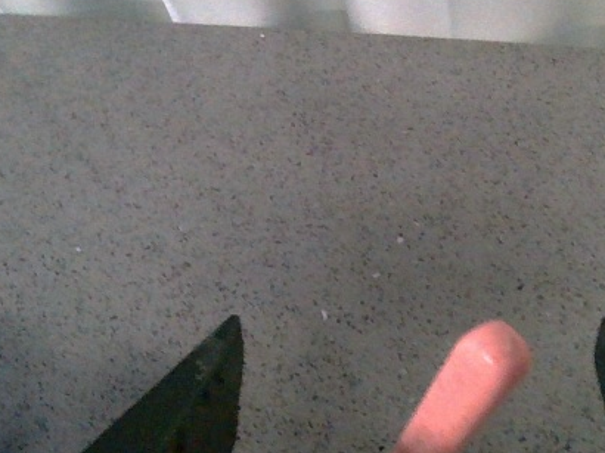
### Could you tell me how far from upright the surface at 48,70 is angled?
90 degrees

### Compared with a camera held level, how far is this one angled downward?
56 degrees

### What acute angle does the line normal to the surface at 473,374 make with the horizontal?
37 degrees

